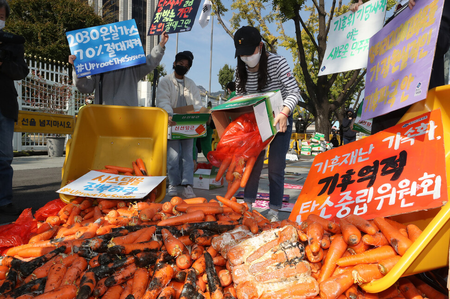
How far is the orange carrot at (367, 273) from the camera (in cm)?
154.2
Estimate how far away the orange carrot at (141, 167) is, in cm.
344.7
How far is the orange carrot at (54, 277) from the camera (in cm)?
169.3
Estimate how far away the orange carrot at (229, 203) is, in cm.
257.7
